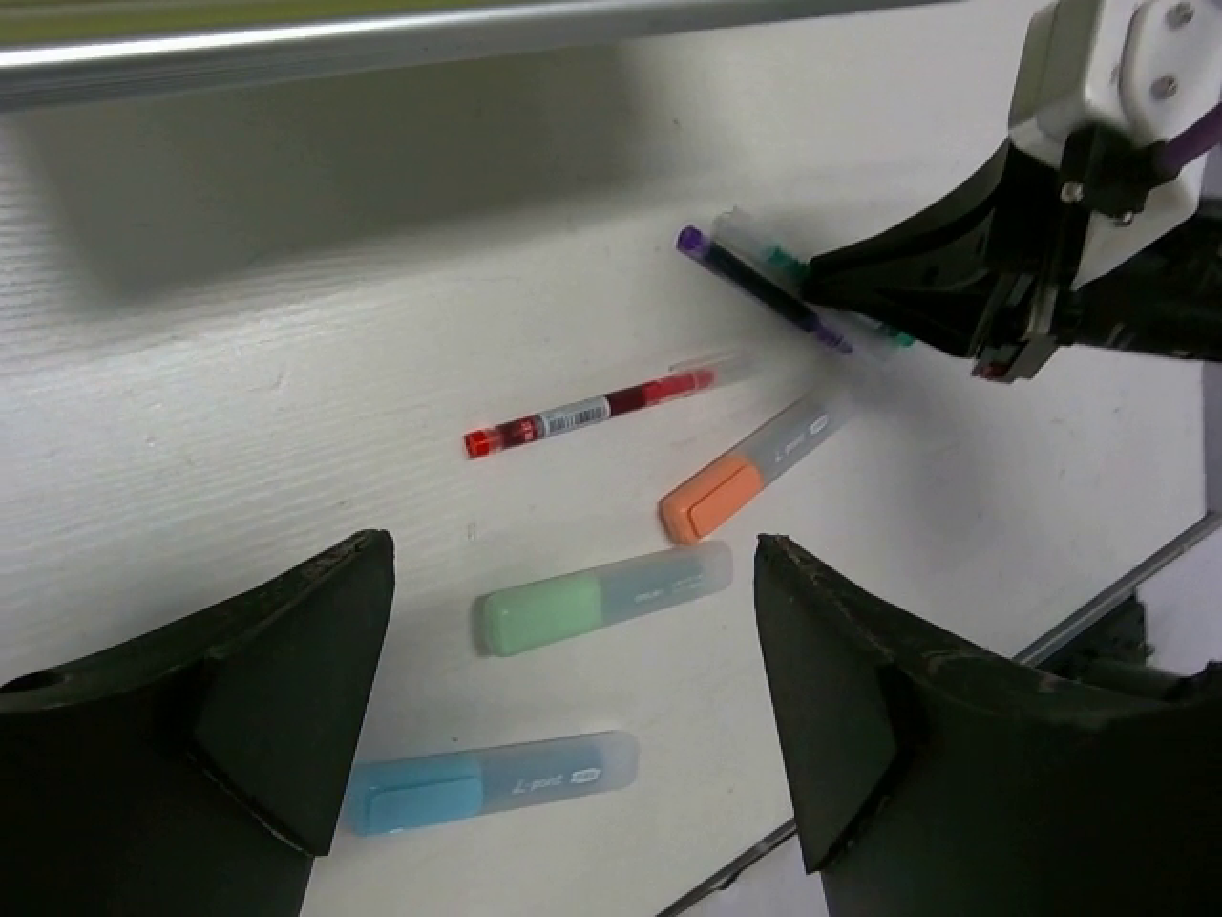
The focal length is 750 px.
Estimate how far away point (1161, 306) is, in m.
0.253
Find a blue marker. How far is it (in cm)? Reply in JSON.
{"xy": [409, 793], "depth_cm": 25.7}
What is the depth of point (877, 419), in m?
0.396
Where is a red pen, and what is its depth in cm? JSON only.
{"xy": [694, 377], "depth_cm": 32.0}
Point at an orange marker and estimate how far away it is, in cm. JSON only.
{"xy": [701, 505], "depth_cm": 31.6}
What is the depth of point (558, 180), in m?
0.285
